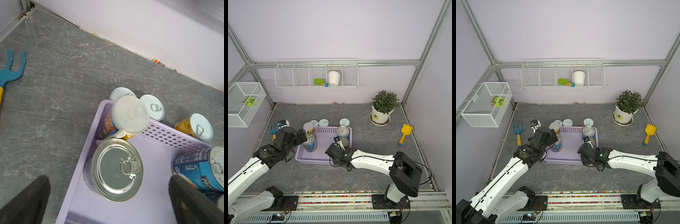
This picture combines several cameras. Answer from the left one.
At what distance from the camera does the white-capped tin near [130, 114] appear, in m? Answer in a sentence.
Answer: The photo places the white-capped tin near [130, 114] at a depth of 0.205 m.
is the tall silver-topped blue tin near [117, 168] over 0.1 m wide
Answer yes or no.
Answer: no
